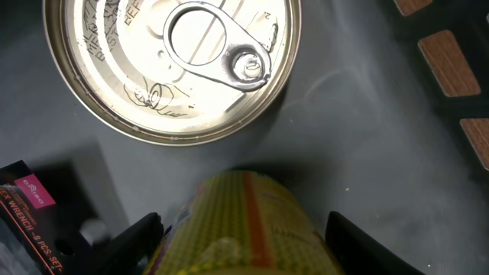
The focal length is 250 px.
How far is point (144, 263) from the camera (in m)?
0.076
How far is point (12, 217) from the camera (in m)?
0.103
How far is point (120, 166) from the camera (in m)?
0.112
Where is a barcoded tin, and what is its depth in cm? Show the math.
Location: (172, 105)
Endpoints: (61, 72), (289, 72)
Apparent size = 289 - 61 = 228 px
Real size: about 7.0 cm
Depth = focal length * real size / apparent size = 250 * 7.0 / 228 = 7.7 cm
